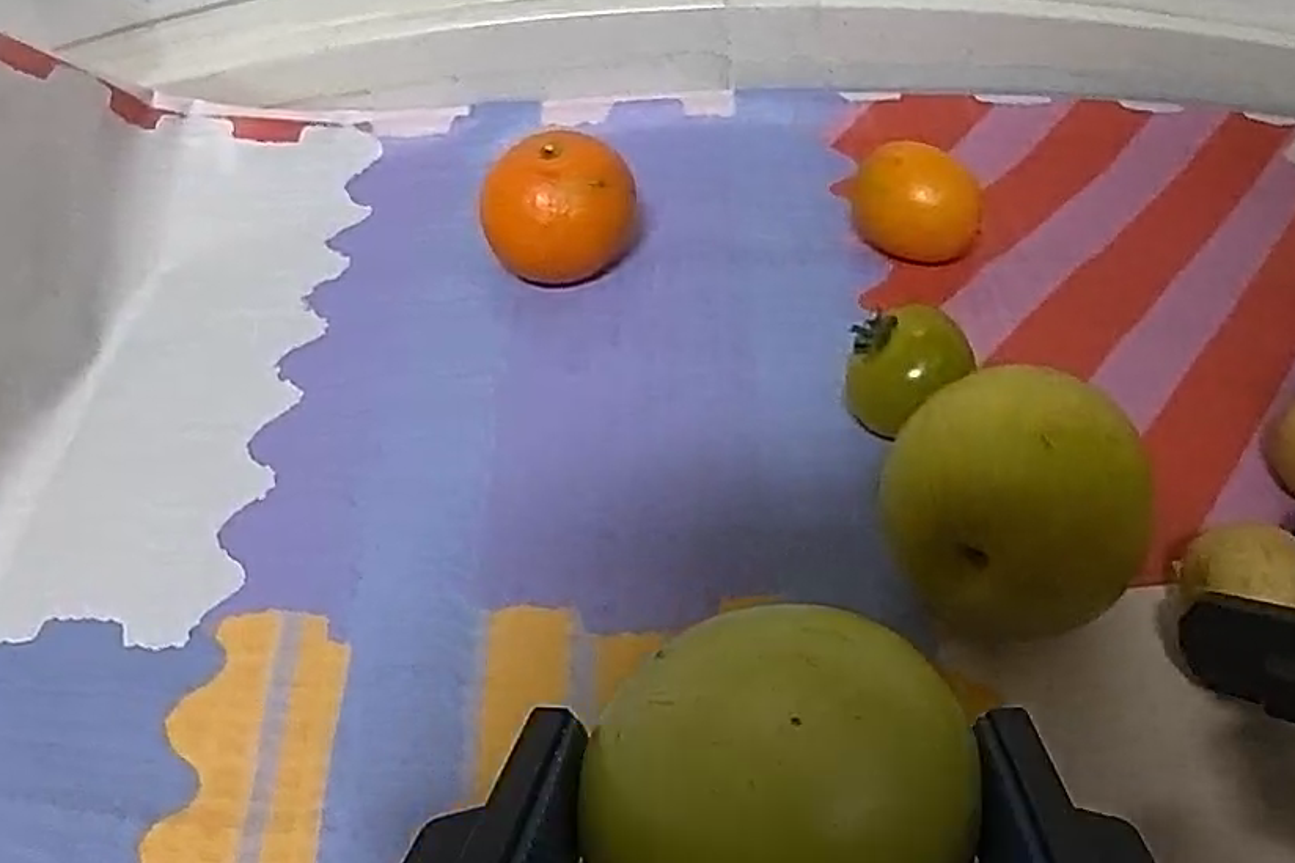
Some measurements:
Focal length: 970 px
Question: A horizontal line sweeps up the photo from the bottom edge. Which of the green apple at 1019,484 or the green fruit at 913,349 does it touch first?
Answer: the green apple

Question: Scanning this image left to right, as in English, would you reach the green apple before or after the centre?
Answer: after

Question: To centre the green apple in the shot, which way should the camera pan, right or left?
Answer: right

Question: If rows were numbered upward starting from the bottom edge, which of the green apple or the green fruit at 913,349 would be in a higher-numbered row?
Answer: the green fruit

